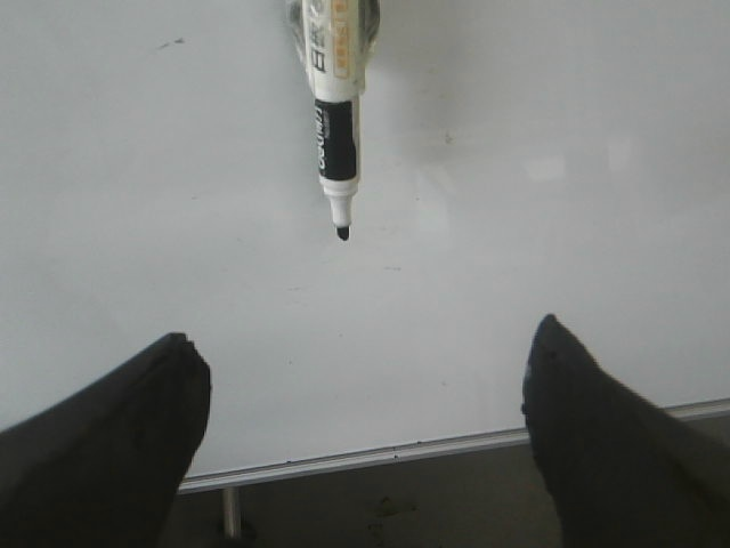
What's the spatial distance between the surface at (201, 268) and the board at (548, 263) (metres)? 0.166 metres
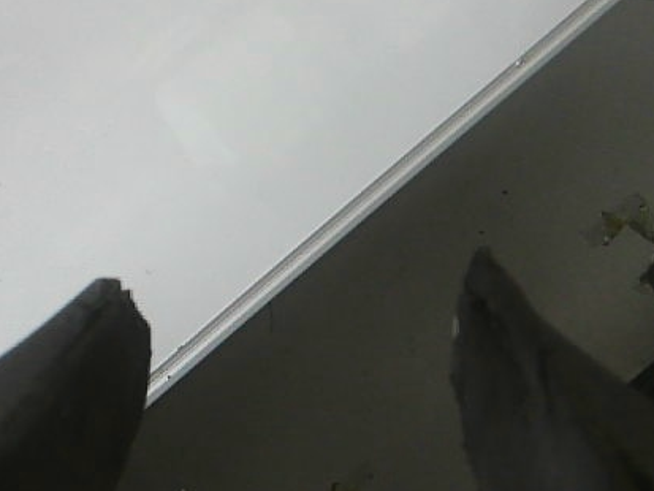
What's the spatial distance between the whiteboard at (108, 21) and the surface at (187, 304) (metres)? 0.176 metres
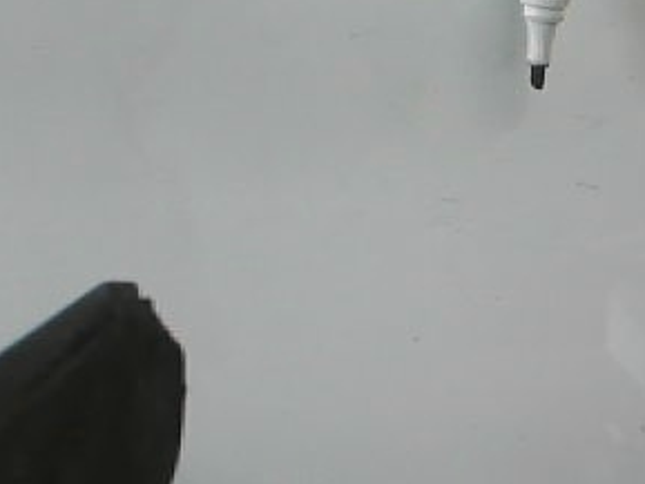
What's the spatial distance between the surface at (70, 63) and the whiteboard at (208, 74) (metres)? 0.044 metres
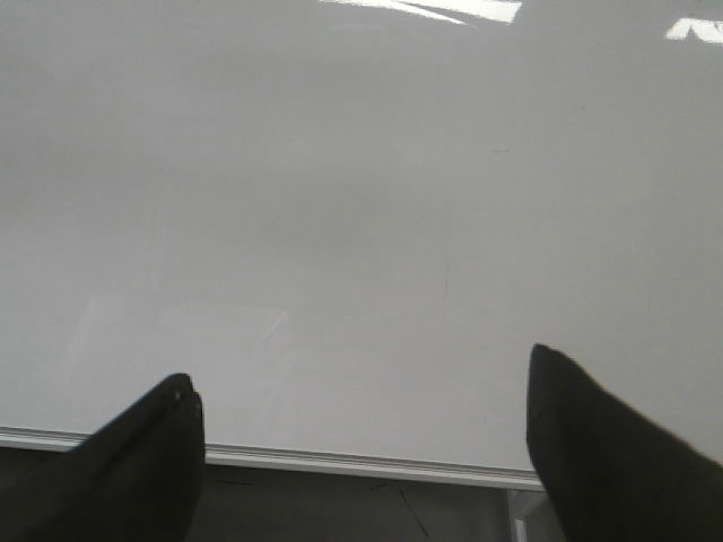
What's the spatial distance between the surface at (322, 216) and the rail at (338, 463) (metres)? 0.204 metres
